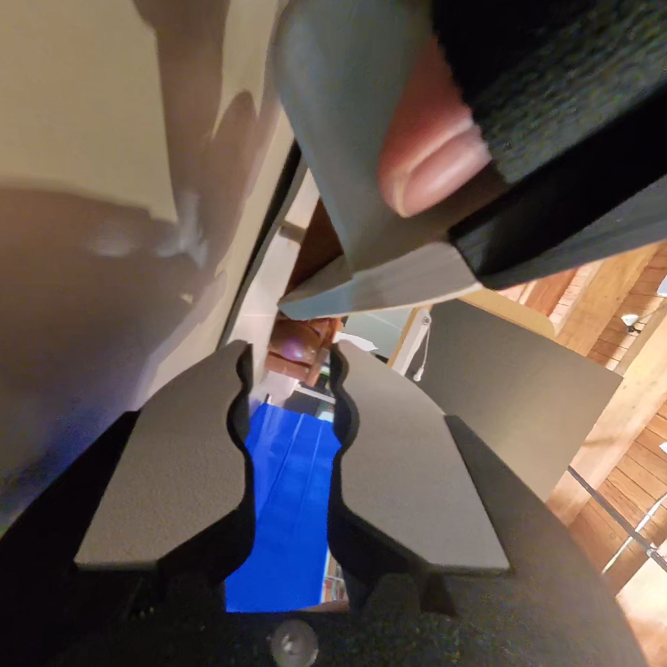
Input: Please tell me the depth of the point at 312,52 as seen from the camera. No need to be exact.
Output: 7 centimeters
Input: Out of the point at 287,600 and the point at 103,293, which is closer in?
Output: The point at 103,293
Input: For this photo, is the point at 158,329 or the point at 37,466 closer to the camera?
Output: The point at 37,466
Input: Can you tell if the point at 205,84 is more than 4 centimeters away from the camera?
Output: Yes
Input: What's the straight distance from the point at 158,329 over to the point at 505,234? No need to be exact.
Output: 10 centimeters
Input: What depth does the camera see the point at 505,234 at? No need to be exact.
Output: 7 centimeters
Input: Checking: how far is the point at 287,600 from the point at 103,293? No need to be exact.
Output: 21 centimeters
